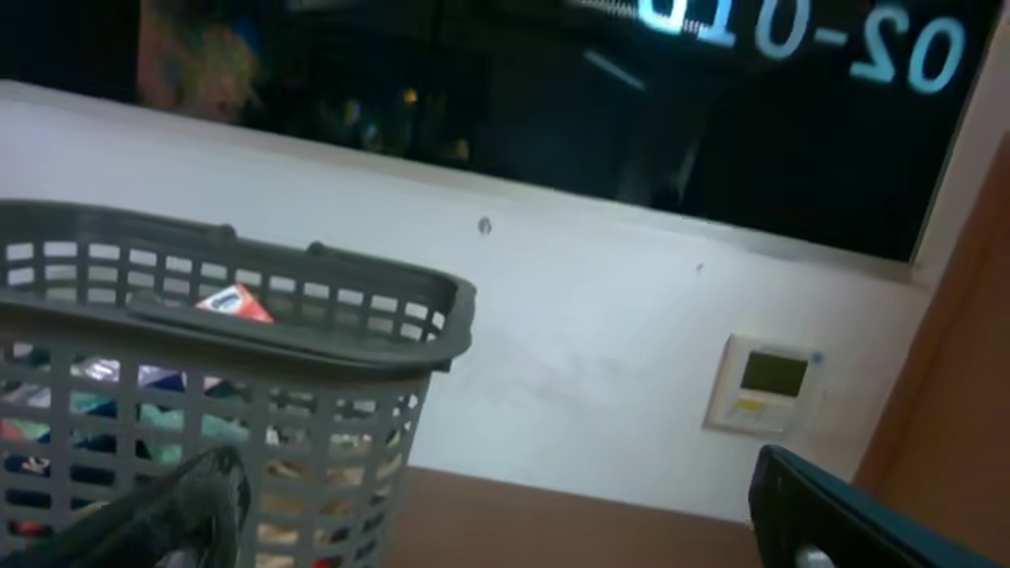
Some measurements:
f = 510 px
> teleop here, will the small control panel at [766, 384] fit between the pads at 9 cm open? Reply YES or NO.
NO
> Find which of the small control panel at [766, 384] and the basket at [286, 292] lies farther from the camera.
Looks like the small control panel.
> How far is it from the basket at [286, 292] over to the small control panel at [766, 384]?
roughly 59 cm
